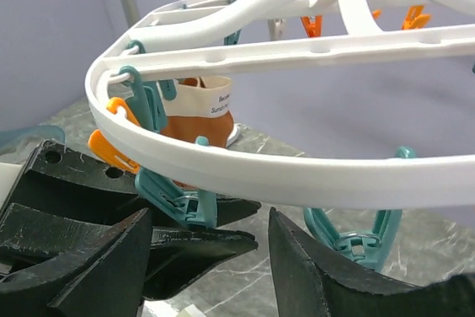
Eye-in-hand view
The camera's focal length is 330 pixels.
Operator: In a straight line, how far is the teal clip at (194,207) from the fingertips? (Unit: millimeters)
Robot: 19 millimeters
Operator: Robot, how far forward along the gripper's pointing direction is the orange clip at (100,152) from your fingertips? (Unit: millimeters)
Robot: 42 millimeters
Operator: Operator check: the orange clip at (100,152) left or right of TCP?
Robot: Left
